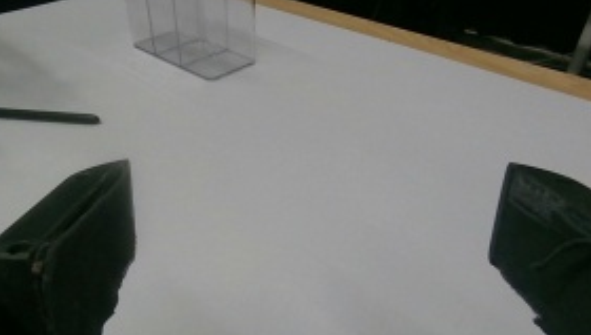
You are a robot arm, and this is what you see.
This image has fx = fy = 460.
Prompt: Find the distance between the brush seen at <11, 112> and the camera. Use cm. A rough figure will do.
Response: The depth is 34 cm.

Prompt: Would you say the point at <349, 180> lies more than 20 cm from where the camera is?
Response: Yep.

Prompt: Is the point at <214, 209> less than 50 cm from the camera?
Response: Yep.

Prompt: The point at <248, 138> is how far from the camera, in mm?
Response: The point at <248, 138> sits about 330 mm away.

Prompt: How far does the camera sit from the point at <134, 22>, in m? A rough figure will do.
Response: Roughly 0.44 m from the viewpoint.

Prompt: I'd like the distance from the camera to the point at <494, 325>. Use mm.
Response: It's 211 mm away.

